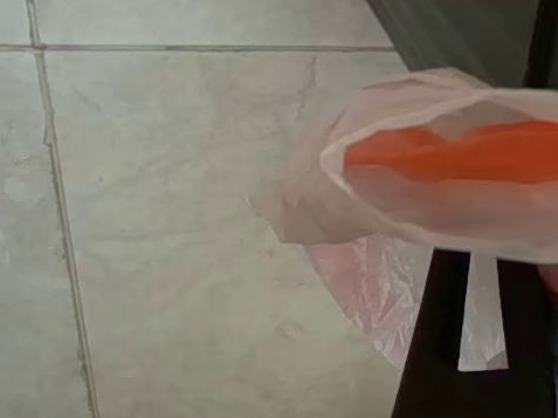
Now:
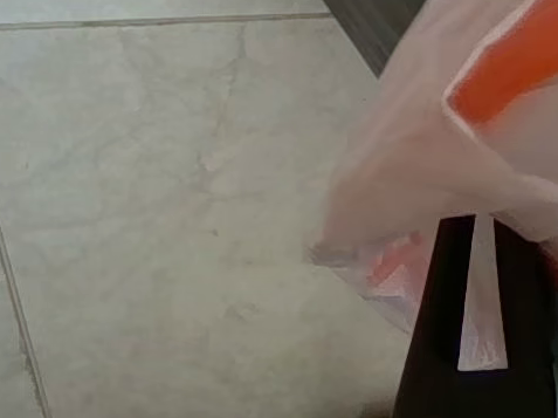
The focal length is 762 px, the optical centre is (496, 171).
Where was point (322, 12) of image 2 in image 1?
[388, 45]
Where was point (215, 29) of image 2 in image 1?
[289, 58]
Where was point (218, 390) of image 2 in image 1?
[260, 405]
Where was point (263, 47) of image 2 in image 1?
[332, 77]
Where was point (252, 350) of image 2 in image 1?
[295, 368]
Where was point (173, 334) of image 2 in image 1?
[223, 348]
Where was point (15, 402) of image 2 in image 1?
[68, 406]
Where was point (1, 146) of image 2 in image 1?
[79, 160]
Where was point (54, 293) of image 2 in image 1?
[114, 303]
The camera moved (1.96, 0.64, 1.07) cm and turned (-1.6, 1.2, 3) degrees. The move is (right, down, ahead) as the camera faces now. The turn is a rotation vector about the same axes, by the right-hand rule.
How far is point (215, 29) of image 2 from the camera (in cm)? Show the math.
Match in image 1: (289, 58)
Lens distortion: small
With the camera's turn undone = (289, 58) rotated by (1.6, -1.2, -3) degrees = (265, 47)
Parallax in x = 265 - 215 = 50 px
Pixels from centre = 265 - 496 = -231 px
Depth = (focal length * move right - pixels from centre * move ahead) / parallax = (762 * 1.96 - (-231) * 1.07) / 50 = (1493.52 - (-247.17)) / 50 = 1740.69 / 50 = 34.8 cm
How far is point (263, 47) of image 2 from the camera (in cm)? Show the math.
Match in image 1: (332, 77)
Lens distortion: small
With the camera's turn undone = (332, 77) rotated by (1.6, -1.2, -3) degrees = (309, 64)
Parallax in x = 309 - 263 = 46 px
Pixels from centre = 309 - 496 = -187 px
Depth = (focal length * move right - pixels from centre * move ahead) / parallax = (762 * 1.96 - (-187) * 1.07) / 46 = (1493.52 - (-200.09)) / 46 = 1693.61 / 46 = 36.8 cm
